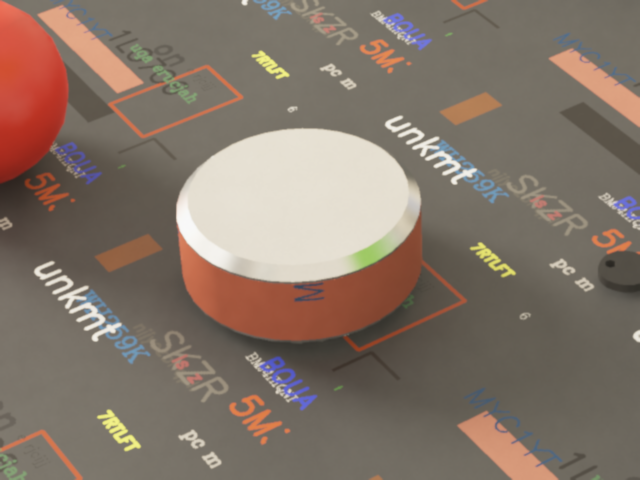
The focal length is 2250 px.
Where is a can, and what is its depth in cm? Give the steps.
Location: (300, 235)
Edge pixels: (179, 241), (421, 230)
Size in pixels = √((421 − 179)² + (241 − 230)²) = 242 px
Physical size ≈ 8.4 cm
Distance = focal length × physical size ÷ size in pixels = 2250 × 8.4 ÷ 242 = 78.1 cm
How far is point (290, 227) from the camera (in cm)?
76.8
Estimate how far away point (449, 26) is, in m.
0.922
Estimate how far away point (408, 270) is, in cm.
77.7
